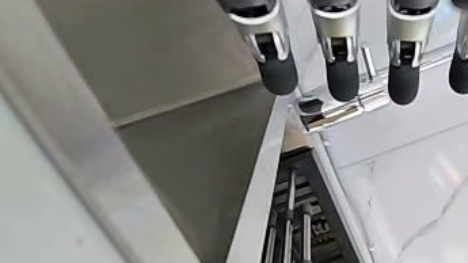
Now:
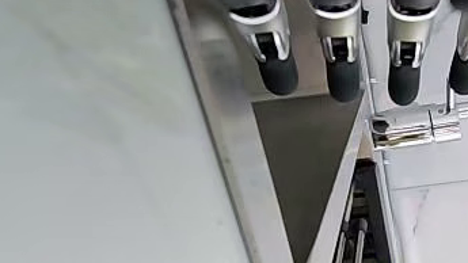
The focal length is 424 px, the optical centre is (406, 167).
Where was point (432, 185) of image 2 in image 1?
[378, 154]
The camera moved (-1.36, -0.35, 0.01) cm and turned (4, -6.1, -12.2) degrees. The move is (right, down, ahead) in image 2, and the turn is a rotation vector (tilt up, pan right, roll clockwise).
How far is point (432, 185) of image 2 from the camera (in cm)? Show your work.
Same point in image 1: (378, 154)
Lens distortion: small
Corrected for the turn = (378, 154) rotated by (-4, 6.1, 12.2) degrees = (423, 183)
Parallax in x = 423 - 432 = -9 px, too small to triangulate
Depth: about 66.0 cm
